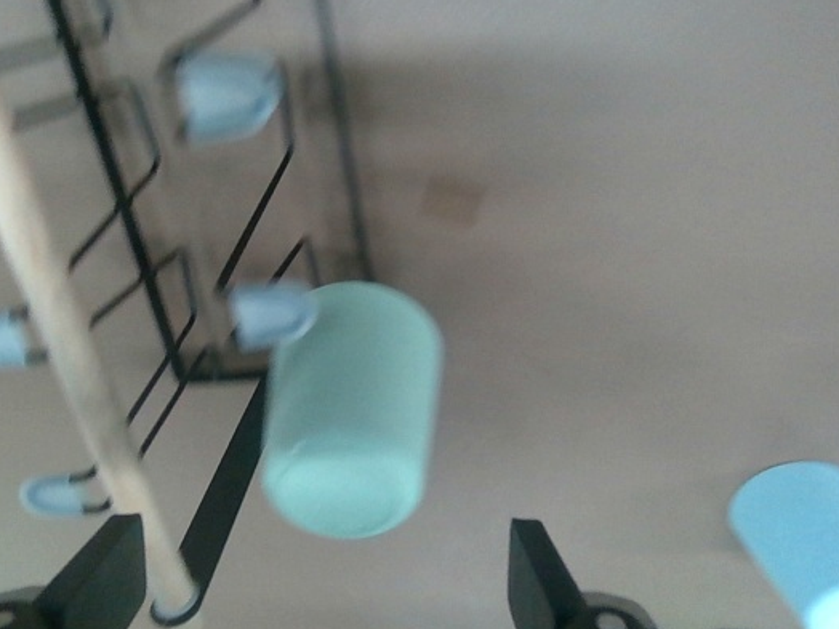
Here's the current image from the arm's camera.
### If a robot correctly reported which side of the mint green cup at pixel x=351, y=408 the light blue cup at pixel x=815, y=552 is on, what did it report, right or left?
Right

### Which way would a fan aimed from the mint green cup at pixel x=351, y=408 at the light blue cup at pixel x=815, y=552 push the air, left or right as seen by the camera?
Right

